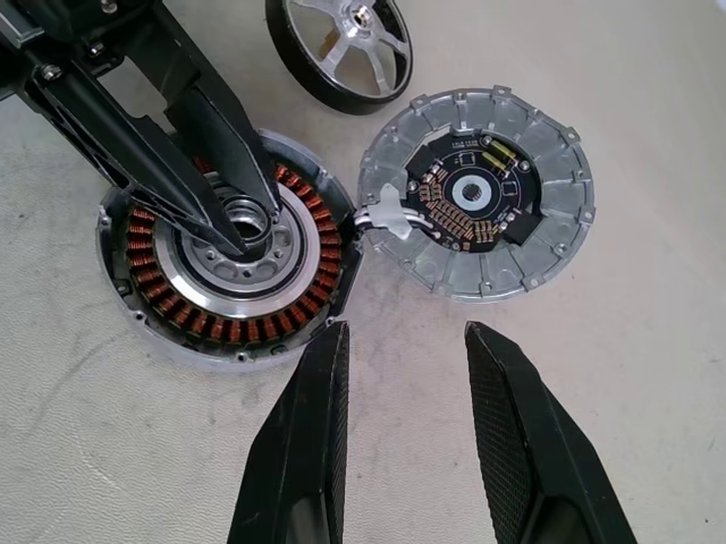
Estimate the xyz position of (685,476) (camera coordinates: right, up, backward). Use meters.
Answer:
(0.176, -0.112, -0.237)

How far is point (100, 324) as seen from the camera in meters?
0.154

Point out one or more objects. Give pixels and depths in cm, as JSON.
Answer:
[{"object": "lid", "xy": [477, 193], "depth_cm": 17.8}, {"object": "spoked rotor", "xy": [342, 47], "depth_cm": 21.4}, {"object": "motor housing", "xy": [228, 261], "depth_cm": 15.5}]

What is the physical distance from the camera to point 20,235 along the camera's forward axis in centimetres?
15.4

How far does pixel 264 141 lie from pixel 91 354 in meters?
0.101

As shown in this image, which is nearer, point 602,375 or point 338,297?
point 338,297

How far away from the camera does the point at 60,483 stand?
5.23 inches

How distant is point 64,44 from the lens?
113mm

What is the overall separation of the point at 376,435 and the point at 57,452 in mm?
109

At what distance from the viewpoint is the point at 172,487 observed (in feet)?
0.471

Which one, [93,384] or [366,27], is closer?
[93,384]

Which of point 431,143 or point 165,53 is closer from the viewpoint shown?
point 165,53

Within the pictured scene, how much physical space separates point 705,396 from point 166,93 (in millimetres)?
331

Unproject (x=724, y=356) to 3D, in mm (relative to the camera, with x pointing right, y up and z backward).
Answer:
(242, -58, -292)

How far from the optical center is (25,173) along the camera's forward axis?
0.162 metres

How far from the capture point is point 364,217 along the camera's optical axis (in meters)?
0.176

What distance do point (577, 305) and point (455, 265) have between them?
125 mm

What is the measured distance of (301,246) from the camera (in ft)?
0.557
